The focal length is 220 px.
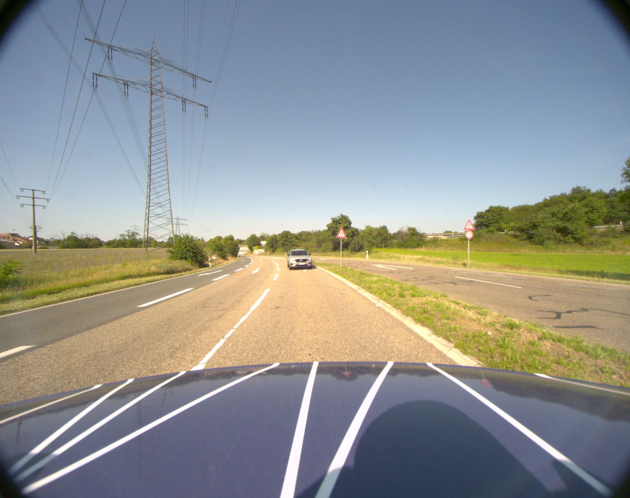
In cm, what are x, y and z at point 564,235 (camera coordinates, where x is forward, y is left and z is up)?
(4181, -4689, 305)

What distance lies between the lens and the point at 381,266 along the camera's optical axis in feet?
63.7

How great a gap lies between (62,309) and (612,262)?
36.8 metres

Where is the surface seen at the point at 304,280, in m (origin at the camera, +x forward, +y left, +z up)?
(11.88, 0.65, -1.57)

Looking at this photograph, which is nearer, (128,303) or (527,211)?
(128,303)

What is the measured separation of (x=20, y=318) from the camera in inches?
247

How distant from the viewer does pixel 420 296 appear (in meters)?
6.26

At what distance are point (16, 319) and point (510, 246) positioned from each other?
197 feet

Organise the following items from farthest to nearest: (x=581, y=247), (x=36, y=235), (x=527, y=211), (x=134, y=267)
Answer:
(x=527, y=211) → (x=36, y=235) → (x=581, y=247) → (x=134, y=267)

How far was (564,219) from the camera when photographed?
4038cm

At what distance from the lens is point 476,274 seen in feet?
40.4

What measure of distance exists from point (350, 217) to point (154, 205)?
46262mm

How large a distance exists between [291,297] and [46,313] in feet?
24.2

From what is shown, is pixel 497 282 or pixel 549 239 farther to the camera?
pixel 549 239

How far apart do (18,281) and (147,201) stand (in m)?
50.4

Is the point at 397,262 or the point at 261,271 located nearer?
the point at 261,271

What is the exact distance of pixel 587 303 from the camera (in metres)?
5.90

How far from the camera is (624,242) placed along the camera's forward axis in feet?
113

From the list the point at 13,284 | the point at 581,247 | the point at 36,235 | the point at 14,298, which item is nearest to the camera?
the point at 14,298

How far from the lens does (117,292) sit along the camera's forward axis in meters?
10.2

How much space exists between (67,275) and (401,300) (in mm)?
18550

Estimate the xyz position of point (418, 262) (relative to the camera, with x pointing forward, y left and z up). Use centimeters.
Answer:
(2316, -1071, -114)

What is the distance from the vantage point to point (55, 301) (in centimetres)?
854
